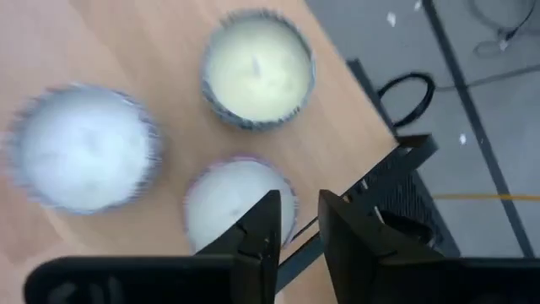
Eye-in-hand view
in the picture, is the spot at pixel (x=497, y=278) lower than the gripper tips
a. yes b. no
a. yes
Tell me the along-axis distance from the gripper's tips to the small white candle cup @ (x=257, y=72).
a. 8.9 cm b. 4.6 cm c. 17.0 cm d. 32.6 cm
b. 4.6 cm
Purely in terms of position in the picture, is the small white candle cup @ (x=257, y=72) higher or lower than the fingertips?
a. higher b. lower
a. higher
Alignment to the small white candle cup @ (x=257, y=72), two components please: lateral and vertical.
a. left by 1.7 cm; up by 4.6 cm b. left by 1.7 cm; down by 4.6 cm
a. left by 1.7 cm; up by 4.6 cm
